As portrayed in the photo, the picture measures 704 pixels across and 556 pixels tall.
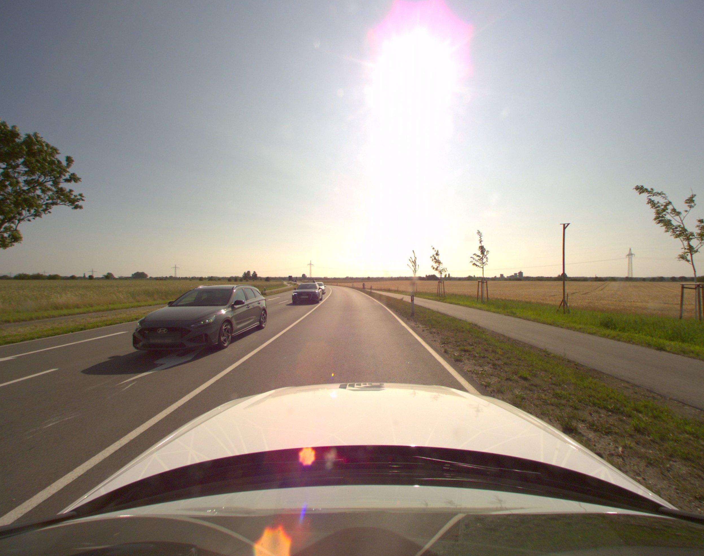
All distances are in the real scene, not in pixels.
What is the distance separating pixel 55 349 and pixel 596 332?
1532 centimetres

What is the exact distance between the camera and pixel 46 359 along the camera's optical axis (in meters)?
5.90

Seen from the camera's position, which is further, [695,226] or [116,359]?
[695,226]

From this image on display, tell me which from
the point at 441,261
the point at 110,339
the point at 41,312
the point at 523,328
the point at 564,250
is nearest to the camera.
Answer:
the point at 110,339

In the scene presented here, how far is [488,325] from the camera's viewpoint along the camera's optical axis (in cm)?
987

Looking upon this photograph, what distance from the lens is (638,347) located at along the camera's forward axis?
6.70m

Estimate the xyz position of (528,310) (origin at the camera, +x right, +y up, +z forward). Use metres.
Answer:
(9.47, -1.73, 14.53)

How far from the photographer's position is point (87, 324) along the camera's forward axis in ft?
35.2

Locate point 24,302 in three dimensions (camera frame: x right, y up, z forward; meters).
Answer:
(-20.66, -1.52, 17.80)

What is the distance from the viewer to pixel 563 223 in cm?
1333

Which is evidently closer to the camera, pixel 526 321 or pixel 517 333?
pixel 517 333

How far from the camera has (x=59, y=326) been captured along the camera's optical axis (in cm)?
1133

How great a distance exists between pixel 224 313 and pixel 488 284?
1997 cm

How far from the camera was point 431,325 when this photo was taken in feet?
29.4

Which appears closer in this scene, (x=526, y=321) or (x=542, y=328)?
(x=542, y=328)

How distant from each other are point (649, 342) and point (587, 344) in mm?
1589

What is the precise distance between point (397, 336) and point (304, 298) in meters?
12.6

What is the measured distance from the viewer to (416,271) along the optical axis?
40.7 m

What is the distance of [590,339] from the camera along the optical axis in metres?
7.78

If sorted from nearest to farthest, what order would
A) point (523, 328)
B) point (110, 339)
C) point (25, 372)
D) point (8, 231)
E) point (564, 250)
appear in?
point (25, 372) → point (110, 339) → point (523, 328) → point (564, 250) → point (8, 231)

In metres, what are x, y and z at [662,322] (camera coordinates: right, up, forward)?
(11.26, -1.59, 9.73)

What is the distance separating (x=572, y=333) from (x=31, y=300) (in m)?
28.3

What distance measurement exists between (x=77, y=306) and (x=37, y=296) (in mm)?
2472
